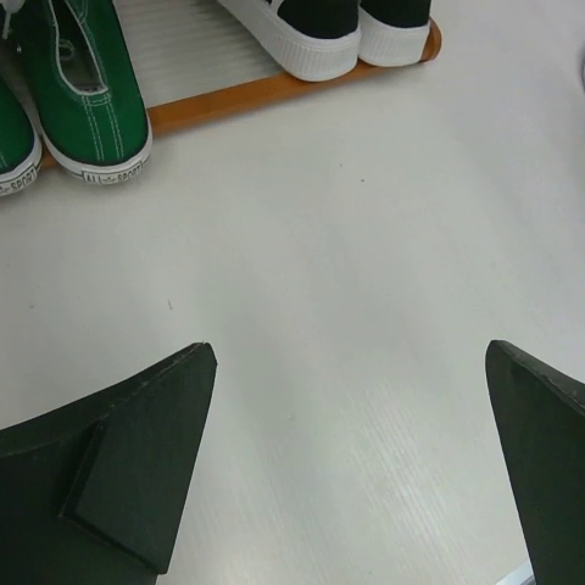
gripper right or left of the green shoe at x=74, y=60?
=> right
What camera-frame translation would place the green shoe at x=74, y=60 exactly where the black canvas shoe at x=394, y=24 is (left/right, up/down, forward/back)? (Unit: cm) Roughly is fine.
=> right 21 centimetres; up 9 centimetres; forward 12 centimetres
